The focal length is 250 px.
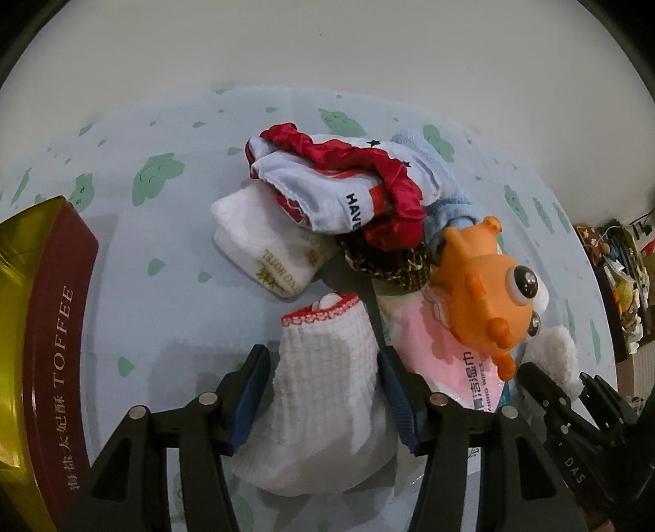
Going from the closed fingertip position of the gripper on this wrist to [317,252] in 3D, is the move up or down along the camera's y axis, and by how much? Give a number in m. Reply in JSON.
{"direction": "up", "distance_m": 0.049}

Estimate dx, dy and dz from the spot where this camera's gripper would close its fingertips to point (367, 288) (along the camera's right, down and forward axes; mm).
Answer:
(26, -30, 18)

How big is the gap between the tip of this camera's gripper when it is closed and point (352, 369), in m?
0.043

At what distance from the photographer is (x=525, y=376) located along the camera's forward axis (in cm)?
13.2

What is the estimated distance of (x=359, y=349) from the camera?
3.66 inches

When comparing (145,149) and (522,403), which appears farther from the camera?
(145,149)

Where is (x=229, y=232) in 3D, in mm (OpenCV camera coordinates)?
(-47, -24, 117)

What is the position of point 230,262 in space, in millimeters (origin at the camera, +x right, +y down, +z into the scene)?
(-54, -11, 139)

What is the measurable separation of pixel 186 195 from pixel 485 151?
38.5 cm

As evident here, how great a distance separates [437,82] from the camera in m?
0.227

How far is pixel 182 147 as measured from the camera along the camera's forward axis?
175 mm

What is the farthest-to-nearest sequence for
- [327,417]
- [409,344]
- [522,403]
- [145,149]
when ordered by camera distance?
[145,149] → [522,403] → [409,344] → [327,417]

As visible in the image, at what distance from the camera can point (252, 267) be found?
0.421 feet

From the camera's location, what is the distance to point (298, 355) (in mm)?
86

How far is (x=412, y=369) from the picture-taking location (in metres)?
0.103

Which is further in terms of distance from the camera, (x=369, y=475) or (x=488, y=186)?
(x=488, y=186)

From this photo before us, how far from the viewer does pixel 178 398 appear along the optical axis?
101 millimetres

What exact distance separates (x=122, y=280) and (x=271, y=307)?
0.326ft

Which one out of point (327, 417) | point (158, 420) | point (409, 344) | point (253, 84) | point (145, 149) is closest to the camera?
point (158, 420)

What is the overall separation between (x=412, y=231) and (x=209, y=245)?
11.5cm

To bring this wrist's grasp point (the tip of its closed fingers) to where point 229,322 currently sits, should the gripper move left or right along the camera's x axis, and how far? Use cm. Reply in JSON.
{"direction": "left", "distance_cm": 4.9}

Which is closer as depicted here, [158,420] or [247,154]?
[158,420]

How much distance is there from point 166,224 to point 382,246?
138 mm

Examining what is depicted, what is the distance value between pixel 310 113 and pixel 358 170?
0.176 meters

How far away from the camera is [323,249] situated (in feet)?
0.416

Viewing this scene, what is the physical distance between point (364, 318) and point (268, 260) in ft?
0.172

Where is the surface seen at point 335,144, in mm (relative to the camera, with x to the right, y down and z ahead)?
(6, -74, 121)
